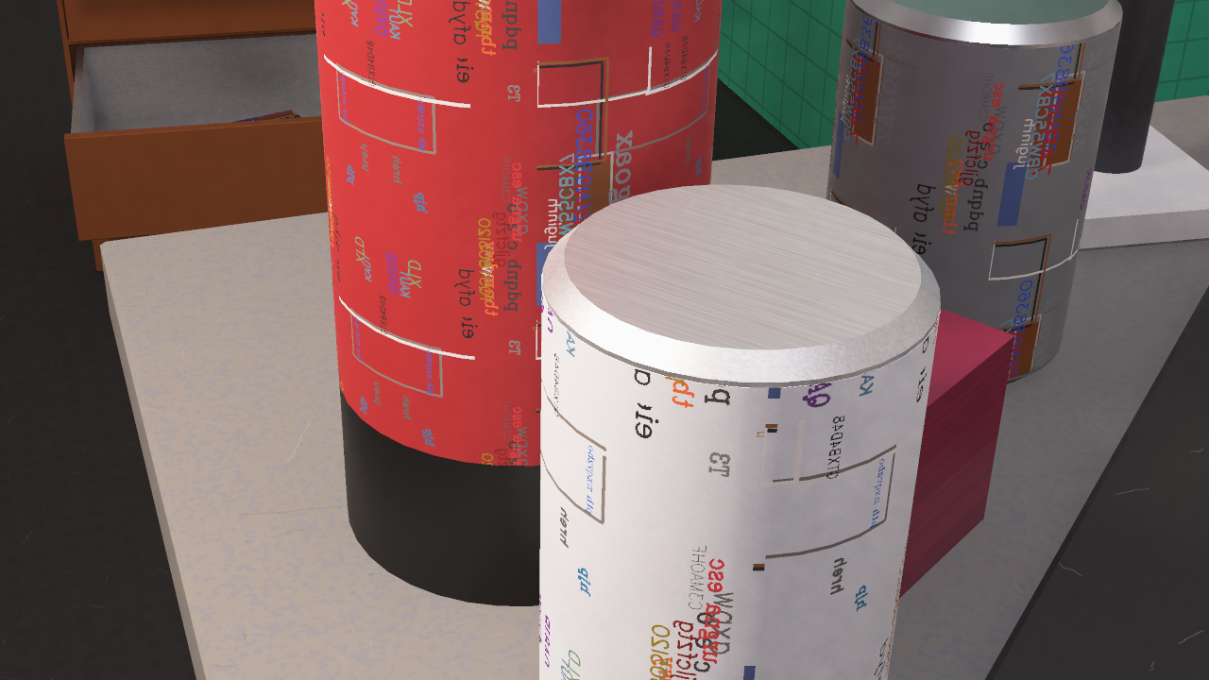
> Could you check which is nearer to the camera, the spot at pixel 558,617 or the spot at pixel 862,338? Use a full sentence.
Between the spot at pixel 558,617 and the spot at pixel 862,338, the one closer to the camera is the spot at pixel 862,338.
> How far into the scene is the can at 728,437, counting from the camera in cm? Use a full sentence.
Relative to the camera, the can at 728,437 sits at a depth of 28.5 cm.
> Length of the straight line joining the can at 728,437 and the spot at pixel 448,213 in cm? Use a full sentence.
The 3D distance between the can at 728,437 and the spot at pixel 448,213 comes to 9.0 cm.
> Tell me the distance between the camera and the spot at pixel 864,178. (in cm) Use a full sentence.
The camera is separated from the spot at pixel 864,178 by 46.2 cm.
